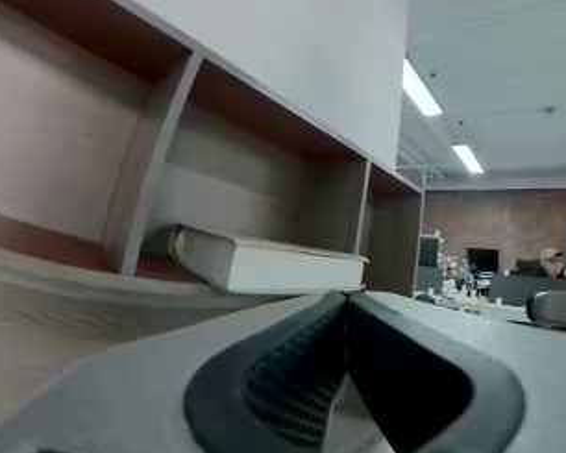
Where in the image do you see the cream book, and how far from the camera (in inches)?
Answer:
(261,257), 11.0 inches
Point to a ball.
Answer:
No ball in view, so I can't say.
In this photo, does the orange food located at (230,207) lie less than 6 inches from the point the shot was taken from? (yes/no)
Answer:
I don't see the orange food anywhere in the frame.
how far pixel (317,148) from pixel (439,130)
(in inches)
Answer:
141.5 inches
